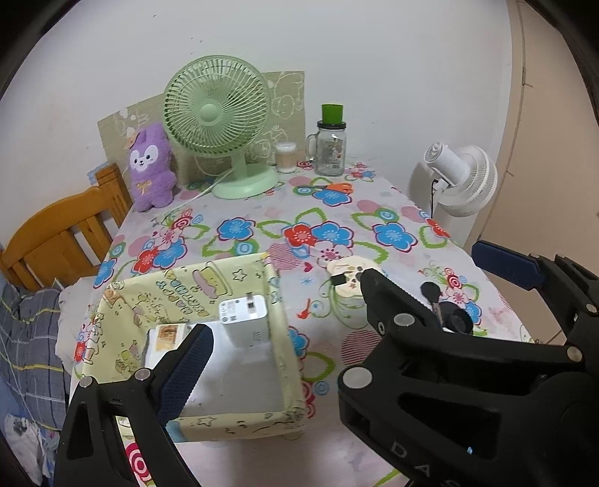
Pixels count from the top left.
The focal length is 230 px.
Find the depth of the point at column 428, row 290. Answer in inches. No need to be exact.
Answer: 11
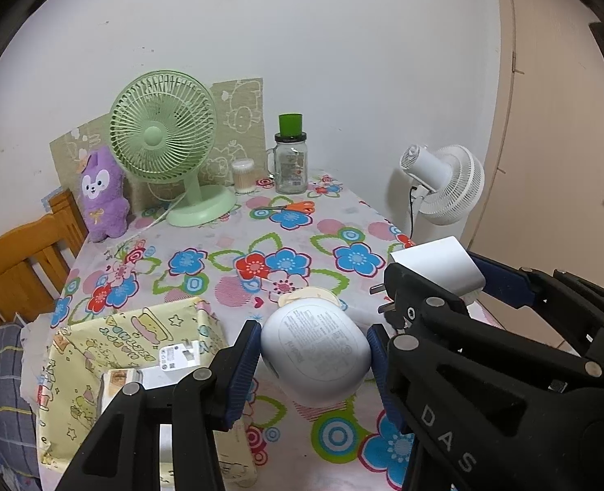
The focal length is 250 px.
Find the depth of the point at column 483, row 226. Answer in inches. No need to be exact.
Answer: 41
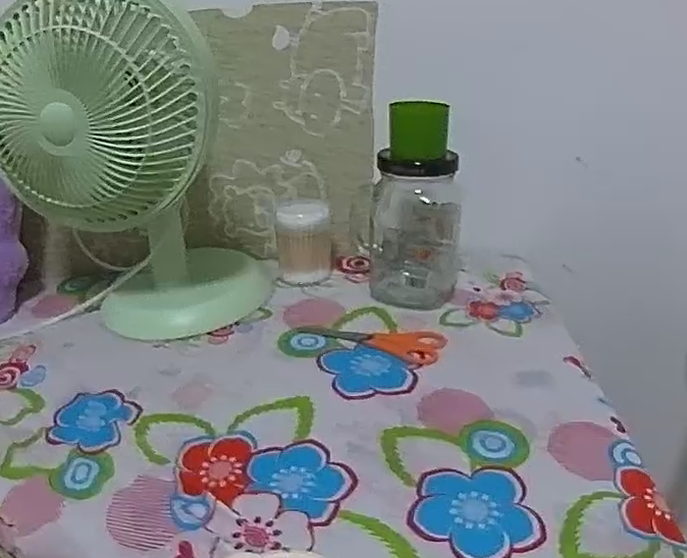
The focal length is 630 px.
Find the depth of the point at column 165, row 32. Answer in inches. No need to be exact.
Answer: 16
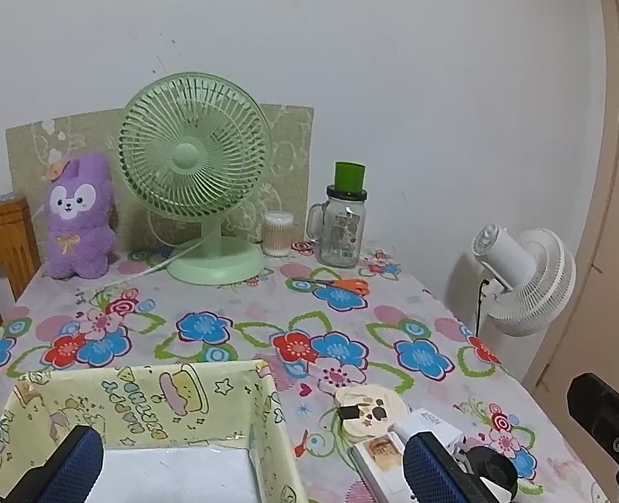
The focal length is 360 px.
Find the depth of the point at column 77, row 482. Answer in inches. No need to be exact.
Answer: 3
